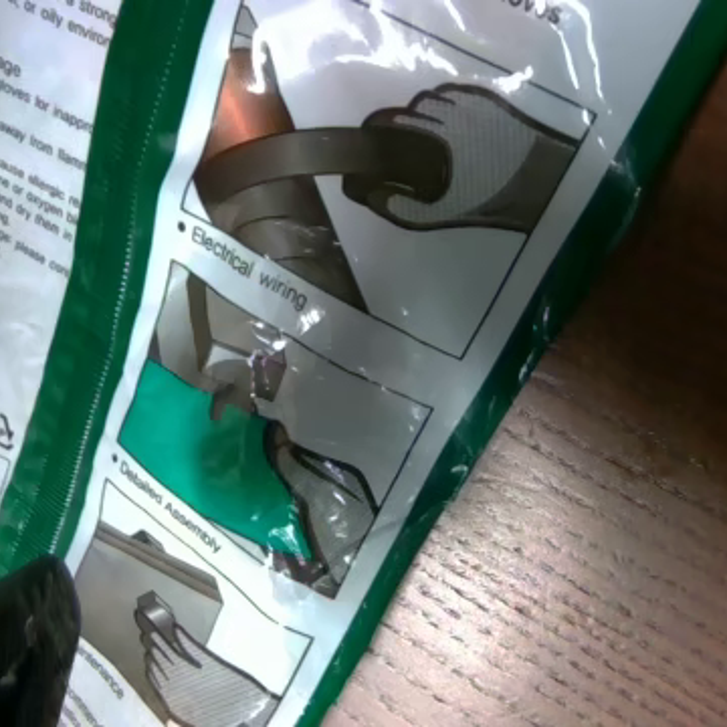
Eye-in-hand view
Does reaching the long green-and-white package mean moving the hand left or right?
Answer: left
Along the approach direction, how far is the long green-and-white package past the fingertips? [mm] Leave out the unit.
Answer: 29
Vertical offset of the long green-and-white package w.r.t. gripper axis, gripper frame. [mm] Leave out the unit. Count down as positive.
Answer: -49
